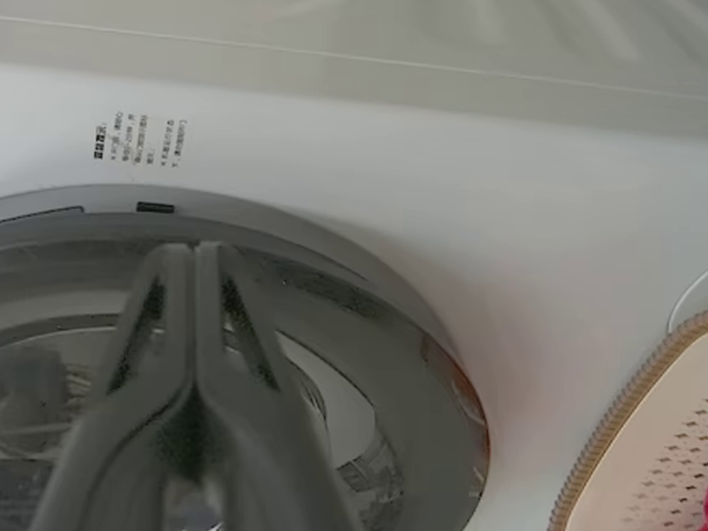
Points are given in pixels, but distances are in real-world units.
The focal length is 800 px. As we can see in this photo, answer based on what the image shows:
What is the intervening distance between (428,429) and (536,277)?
0.111 meters

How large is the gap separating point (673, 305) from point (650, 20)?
192mm

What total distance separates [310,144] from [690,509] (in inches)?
15.57

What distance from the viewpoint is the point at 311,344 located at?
0.458m

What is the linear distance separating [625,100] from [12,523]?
1.676ft

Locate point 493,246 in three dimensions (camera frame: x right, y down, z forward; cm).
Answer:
(7.5, -1.2, 48.5)

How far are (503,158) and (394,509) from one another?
26.6 cm

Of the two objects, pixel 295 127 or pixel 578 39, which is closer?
pixel 295 127

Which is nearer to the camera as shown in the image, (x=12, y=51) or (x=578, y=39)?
(x=12, y=51)

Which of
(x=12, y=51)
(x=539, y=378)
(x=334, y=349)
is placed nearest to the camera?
(x=12, y=51)

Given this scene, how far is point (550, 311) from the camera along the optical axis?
528 millimetres

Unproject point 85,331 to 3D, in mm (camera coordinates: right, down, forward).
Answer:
(-156, 41, 458)

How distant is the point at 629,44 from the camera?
53.8 centimetres

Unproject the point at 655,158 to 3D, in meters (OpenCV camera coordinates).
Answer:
(0.154, -0.058, 0.463)

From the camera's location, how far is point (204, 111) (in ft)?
1.277

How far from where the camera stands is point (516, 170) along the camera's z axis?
17.75 inches

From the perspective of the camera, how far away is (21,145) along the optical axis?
1.250 ft

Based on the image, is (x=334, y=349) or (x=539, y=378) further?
(x=539, y=378)

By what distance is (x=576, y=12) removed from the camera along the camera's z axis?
0.565 meters

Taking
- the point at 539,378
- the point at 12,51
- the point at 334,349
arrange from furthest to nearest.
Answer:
the point at 539,378 > the point at 334,349 > the point at 12,51

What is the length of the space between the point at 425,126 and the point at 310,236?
0.273 feet

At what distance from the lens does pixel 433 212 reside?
0.460m

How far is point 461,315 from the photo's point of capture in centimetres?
51.7
